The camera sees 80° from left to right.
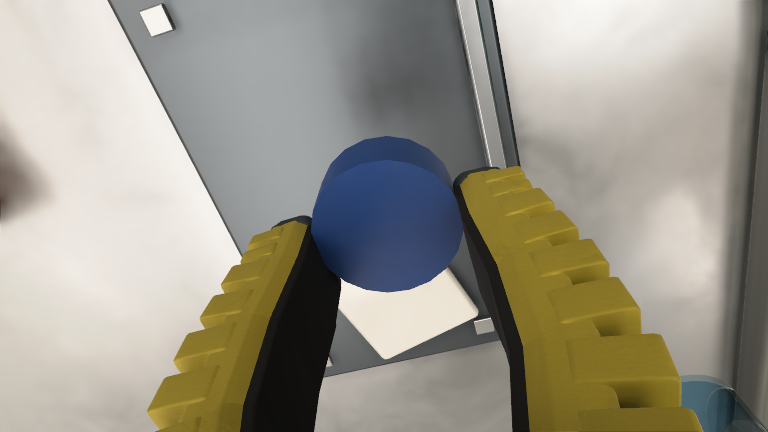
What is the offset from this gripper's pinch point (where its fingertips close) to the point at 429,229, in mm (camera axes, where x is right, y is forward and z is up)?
(10, -8, 4)

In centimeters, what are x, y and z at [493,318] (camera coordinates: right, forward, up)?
(2.6, 11.1, -2.5)

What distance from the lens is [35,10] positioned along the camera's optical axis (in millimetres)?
221

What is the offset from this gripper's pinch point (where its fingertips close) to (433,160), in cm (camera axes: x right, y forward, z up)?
(1.2, -0.5, 2.4)

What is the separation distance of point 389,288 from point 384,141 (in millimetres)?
45

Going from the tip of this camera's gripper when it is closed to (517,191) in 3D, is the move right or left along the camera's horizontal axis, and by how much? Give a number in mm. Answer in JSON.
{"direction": "right", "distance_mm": 31}

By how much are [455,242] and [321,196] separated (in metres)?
0.04

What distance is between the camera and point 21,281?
0.29 m

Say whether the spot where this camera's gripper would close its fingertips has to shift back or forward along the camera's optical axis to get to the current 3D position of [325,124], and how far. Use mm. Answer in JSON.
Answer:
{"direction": "forward", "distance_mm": 95}

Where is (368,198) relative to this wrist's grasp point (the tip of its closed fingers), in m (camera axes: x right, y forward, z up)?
(-0.007, -0.013, 0.013)

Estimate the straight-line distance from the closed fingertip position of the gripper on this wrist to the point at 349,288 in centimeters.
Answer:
14.0

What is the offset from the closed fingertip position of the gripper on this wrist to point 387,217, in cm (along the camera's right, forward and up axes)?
(-0.2, -1.0, 0.8)

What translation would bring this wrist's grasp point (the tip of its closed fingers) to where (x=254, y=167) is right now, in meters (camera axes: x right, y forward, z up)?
(-0.073, 0.107, 0.034)

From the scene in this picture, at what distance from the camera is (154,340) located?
0.32m

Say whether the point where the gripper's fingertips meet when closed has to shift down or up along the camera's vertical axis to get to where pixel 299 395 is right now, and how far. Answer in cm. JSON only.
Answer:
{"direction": "down", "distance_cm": 3.1}

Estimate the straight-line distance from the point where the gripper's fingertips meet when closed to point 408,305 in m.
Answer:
0.15

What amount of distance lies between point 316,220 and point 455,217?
0.04 meters

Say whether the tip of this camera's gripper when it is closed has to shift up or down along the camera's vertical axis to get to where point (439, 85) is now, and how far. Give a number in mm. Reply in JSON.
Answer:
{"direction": "up", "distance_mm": 72}

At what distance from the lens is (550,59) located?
229 mm

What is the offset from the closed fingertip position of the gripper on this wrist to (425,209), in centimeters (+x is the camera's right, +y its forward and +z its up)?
(0.9, -1.1, 1.0)
